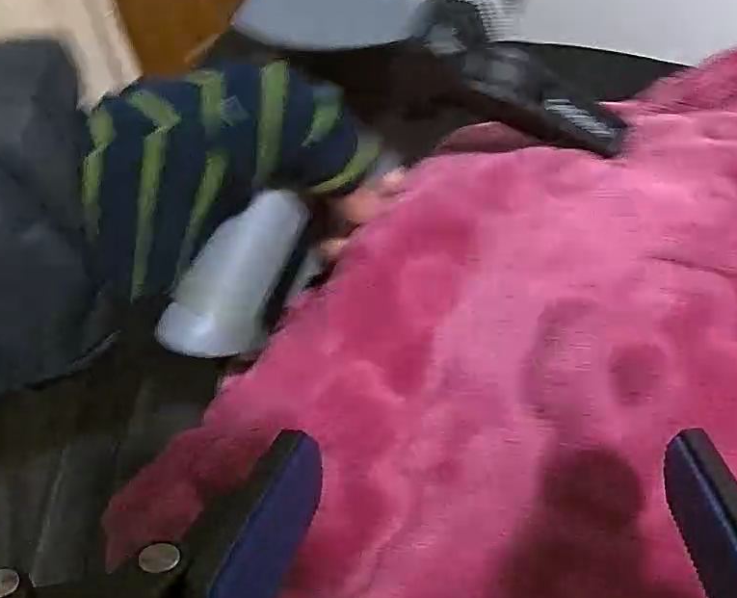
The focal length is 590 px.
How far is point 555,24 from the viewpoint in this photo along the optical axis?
1.430 m

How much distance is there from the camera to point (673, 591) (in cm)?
9.8

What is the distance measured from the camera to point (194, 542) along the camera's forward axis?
85mm

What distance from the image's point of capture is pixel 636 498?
0.114 meters

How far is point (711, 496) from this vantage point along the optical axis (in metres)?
0.082

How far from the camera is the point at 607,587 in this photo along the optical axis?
10.5cm

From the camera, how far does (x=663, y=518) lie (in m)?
0.109
